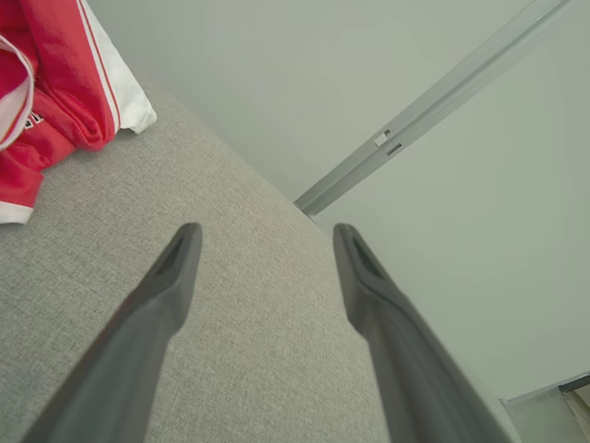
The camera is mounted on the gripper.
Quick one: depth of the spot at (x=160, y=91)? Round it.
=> 15 inches
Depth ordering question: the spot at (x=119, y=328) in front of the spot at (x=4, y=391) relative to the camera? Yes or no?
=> yes
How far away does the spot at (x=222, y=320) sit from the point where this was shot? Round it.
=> 9 inches
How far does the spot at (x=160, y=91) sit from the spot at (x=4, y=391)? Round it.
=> 13 inches
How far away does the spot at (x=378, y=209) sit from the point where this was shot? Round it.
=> 32 inches
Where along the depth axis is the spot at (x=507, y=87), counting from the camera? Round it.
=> 26 inches
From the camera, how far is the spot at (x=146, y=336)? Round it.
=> 3 inches
